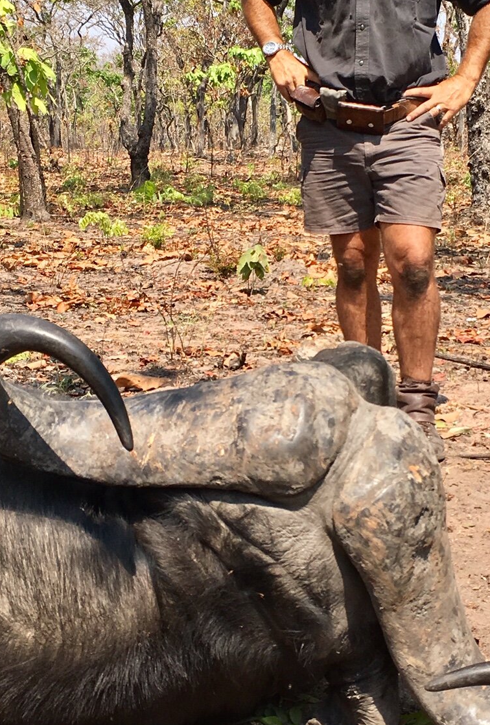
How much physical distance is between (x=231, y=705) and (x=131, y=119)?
1859 centimetres

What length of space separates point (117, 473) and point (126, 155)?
37110 mm

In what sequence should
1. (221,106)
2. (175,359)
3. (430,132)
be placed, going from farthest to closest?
(221,106), (175,359), (430,132)

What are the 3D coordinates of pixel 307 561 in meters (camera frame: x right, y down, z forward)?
(0.13, 0.42, 2.15)

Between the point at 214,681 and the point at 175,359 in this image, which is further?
the point at 175,359

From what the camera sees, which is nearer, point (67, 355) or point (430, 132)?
point (67, 355)

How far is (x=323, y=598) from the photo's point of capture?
7.20 ft

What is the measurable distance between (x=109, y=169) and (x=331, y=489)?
80.5 feet

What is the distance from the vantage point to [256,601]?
2.25m

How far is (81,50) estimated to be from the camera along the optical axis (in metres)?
51.3

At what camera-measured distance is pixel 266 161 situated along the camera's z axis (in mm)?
29955

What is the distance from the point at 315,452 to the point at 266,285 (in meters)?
5.81

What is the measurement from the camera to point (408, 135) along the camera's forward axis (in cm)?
395

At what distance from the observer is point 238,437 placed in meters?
2.11

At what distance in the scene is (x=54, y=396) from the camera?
7.67 feet

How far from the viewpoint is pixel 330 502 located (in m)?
2.12

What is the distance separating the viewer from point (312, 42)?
406cm

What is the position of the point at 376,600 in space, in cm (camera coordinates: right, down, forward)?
(28, 50, 216)

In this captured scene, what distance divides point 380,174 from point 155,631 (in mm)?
2268

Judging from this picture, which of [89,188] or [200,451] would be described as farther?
[89,188]

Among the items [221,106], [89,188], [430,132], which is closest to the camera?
[430,132]

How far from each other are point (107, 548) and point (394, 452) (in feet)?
2.13

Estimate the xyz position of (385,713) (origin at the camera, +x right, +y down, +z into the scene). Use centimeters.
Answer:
(32, 80, 235)
